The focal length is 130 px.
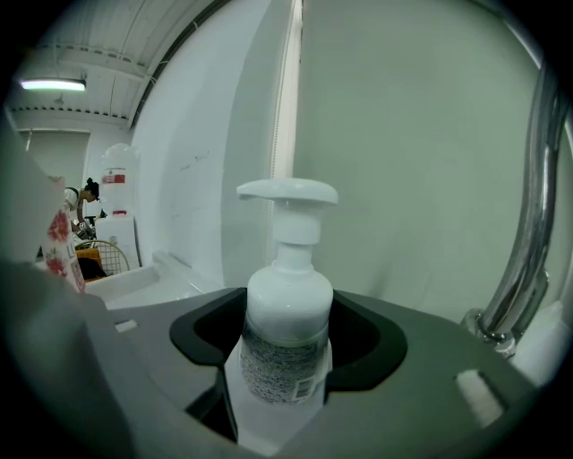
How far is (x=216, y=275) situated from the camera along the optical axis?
7.27 inches

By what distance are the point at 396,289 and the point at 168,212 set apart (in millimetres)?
507

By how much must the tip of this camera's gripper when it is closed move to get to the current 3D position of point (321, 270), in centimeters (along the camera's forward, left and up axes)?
(15.7, -7.8, -3.9)

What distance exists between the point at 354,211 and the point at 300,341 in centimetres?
21.9

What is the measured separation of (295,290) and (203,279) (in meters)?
0.198

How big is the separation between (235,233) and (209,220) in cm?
4.0

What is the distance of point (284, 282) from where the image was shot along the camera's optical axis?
0.069 metres

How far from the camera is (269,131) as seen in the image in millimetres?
227

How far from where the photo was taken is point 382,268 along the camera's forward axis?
215 millimetres

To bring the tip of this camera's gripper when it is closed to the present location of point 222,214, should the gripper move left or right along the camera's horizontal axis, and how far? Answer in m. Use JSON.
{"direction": "left", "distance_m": 0.079}

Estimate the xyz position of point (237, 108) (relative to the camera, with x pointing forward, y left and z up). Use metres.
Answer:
(0.154, 0.072, 0.170)

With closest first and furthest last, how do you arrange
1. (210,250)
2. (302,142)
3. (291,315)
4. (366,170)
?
(291,315) → (210,250) → (366,170) → (302,142)

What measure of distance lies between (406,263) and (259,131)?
35.2cm

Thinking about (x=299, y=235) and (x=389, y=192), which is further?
(x=389, y=192)

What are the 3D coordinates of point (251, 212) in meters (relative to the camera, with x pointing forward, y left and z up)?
(0.219, 0.059, 0.022)

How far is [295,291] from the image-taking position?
67mm

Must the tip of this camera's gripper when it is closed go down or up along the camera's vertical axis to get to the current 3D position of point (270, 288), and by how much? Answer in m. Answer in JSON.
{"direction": "up", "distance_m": 0.019}

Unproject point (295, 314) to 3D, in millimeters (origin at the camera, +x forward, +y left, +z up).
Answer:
(62, -4, -45)

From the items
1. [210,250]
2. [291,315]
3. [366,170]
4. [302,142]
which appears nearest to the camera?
[291,315]

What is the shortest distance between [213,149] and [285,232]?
0.581 feet

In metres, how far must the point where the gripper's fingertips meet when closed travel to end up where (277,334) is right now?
0.042

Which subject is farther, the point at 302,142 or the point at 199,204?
the point at 302,142

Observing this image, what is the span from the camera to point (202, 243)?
7.54 inches

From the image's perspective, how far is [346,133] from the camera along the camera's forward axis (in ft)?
0.705

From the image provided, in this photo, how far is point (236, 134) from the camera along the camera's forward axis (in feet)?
0.543

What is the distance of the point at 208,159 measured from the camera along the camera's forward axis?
168mm
